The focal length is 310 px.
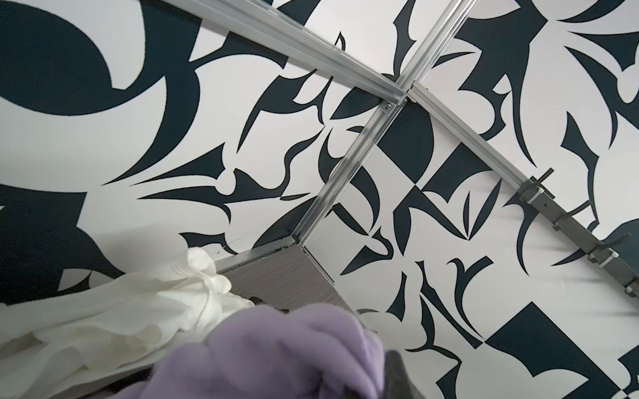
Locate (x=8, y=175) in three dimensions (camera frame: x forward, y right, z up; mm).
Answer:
(308, -253, 19)

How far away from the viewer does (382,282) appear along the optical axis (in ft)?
2.438

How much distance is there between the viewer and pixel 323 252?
0.830 m

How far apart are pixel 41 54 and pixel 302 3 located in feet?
0.780

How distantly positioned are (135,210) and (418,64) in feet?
1.799

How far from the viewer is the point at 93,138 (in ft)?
1.086

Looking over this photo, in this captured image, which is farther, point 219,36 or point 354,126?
point 354,126

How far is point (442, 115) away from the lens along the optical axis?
60.5cm

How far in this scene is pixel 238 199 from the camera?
563 mm

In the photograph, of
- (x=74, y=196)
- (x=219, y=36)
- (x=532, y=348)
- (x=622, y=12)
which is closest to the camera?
(x=219, y=36)

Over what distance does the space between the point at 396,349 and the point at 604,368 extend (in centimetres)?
42.0

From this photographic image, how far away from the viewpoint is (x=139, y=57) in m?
0.304

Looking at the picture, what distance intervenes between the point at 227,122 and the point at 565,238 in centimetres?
61.5

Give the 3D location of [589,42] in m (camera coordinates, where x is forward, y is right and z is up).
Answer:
(0.471, 0.481, 0.262)

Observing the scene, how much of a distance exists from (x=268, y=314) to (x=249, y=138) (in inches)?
16.14

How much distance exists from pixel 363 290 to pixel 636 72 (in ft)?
2.246

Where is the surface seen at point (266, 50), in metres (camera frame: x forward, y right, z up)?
(0.384, -0.059, 0.167)

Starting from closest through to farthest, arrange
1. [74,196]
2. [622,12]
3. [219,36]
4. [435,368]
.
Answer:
[219,36] < [74,196] < [622,12] < [435,368]

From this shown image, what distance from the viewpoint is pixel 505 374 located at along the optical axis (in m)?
0.606

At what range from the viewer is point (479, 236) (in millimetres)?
606

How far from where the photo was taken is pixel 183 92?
35.6cm

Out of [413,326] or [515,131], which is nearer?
[515,131]

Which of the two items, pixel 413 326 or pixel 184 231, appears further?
pixel 413 326
